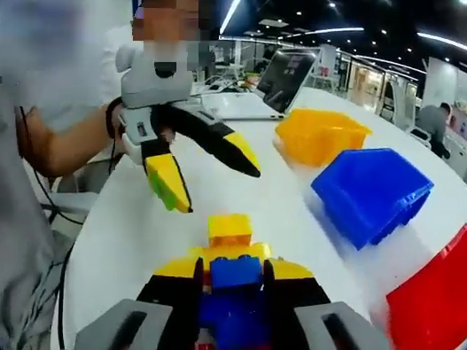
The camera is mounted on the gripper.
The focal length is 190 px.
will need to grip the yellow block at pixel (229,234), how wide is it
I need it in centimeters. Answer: 3.2
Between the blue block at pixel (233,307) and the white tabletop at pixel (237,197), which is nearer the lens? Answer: blue block
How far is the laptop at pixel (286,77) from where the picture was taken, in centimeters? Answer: 55.6
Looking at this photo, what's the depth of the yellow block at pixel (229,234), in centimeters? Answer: 12.5
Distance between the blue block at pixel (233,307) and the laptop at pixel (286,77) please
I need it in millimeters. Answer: 640
